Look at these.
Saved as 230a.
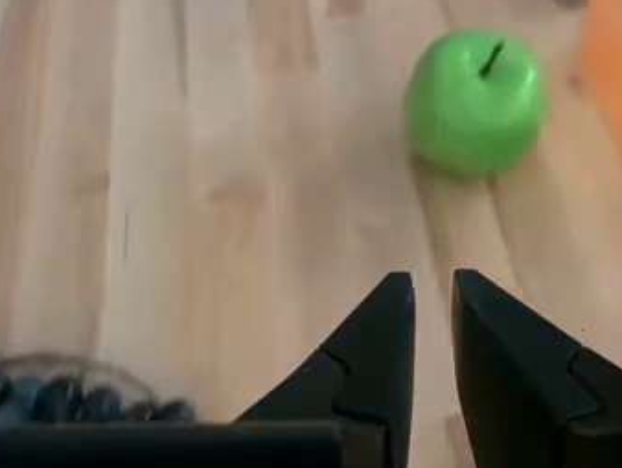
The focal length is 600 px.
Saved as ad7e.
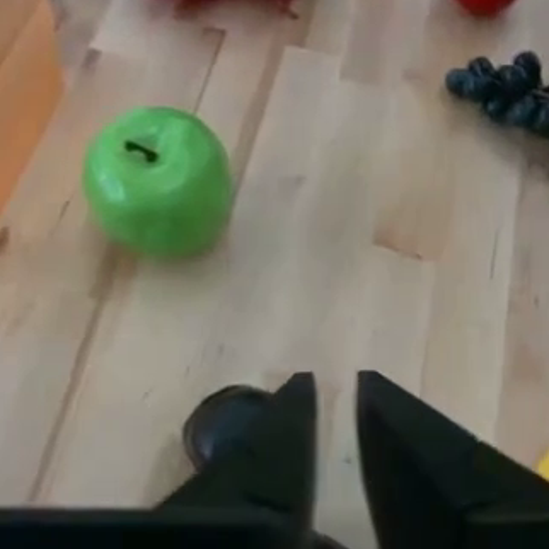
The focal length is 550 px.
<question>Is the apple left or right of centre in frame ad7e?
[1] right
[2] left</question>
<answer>[2] left</answer>
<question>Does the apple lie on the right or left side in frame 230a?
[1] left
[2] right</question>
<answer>[2] right</answer>
